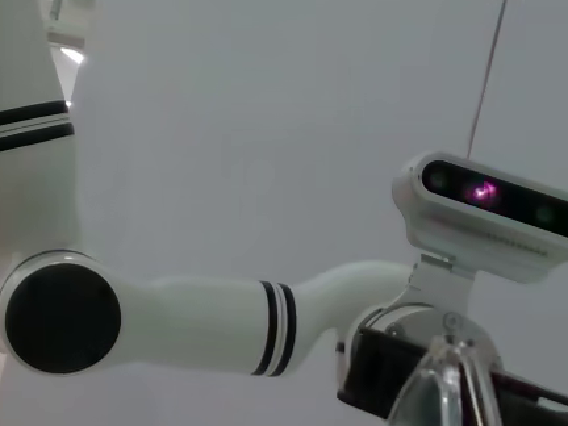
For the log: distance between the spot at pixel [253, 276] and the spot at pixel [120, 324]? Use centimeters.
37.1
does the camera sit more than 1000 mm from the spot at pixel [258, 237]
No
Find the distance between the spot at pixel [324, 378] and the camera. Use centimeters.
74.5
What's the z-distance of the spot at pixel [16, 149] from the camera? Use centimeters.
37.5
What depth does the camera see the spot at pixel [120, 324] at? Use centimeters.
39.7
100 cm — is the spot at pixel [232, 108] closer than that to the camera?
Yes
